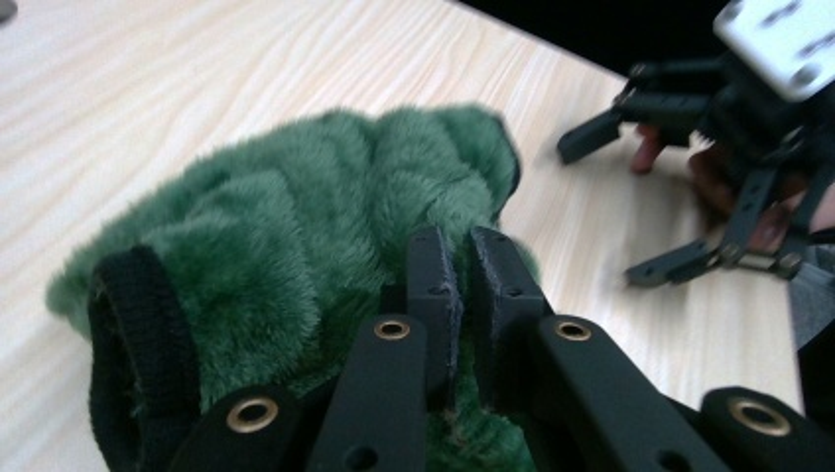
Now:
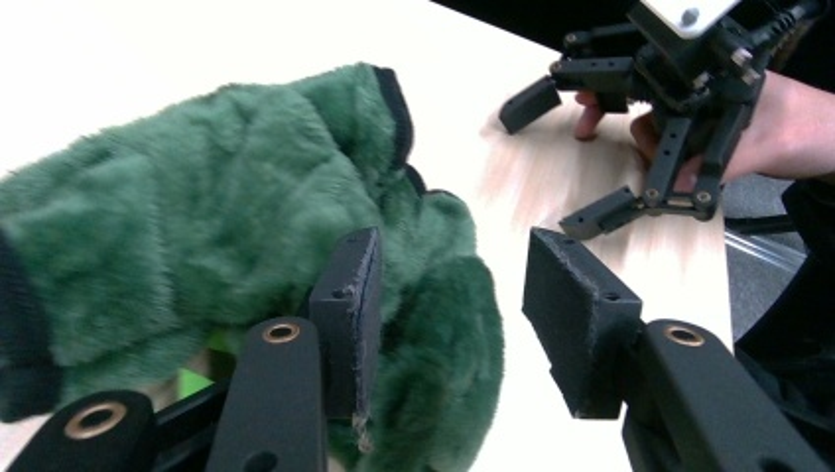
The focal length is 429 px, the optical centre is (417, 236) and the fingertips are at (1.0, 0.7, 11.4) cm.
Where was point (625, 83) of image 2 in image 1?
[696, 123]
